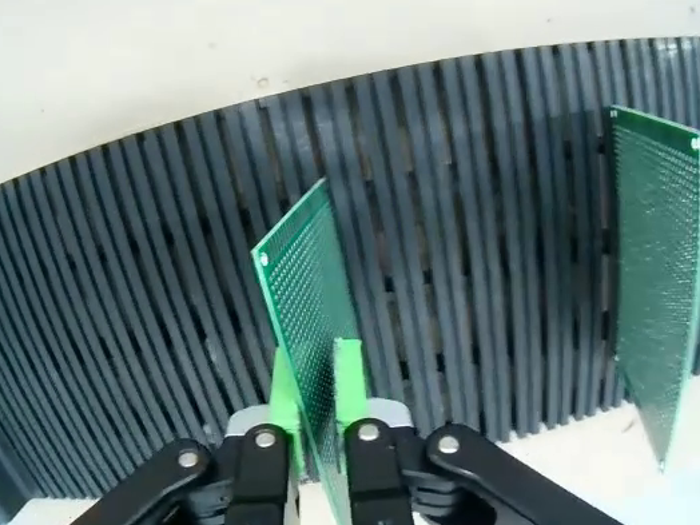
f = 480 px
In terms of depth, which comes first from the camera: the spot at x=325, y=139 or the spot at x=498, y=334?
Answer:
the spot at x=325, y=139
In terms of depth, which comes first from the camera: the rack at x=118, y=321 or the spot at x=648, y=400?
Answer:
the spot at x=648, y=400
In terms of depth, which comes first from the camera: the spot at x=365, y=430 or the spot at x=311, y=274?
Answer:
the spot at x=365, y=430
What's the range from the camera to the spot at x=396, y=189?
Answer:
approx. 7 inches
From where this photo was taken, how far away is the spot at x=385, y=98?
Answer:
approx. 6 inches
